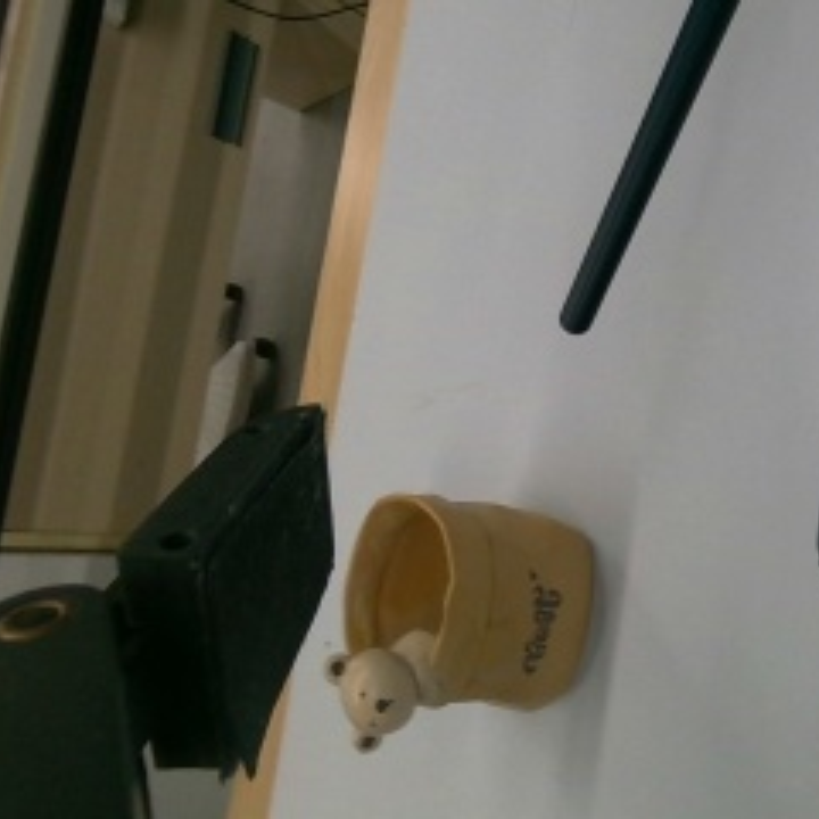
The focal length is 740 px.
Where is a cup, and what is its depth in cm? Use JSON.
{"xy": [469, 602], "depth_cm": 25.5}
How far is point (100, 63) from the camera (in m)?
1.30
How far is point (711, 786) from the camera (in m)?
0.25
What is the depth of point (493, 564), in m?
0.26
